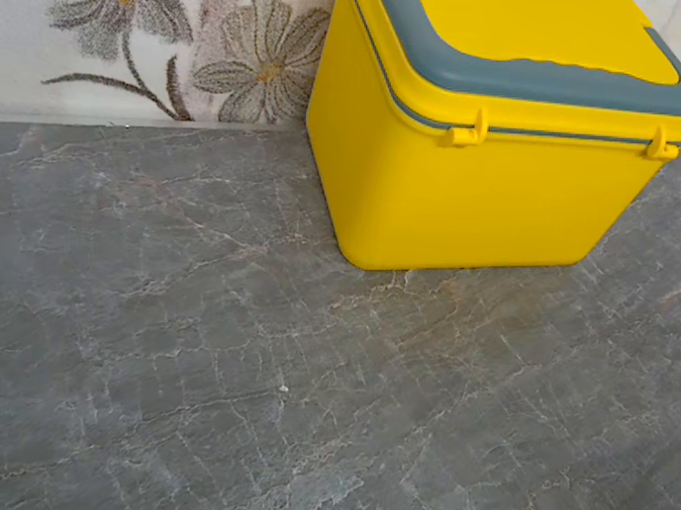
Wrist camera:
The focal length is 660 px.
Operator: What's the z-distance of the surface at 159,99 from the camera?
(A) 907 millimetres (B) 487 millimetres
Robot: (B)
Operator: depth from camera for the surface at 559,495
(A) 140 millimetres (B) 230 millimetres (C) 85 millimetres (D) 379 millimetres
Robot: (D)
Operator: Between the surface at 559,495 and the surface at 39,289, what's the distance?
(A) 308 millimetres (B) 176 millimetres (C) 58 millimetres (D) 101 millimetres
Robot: (A)
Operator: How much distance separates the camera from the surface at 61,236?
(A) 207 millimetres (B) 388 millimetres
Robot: (B)
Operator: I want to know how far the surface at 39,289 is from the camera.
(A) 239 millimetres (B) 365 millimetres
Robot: (B)
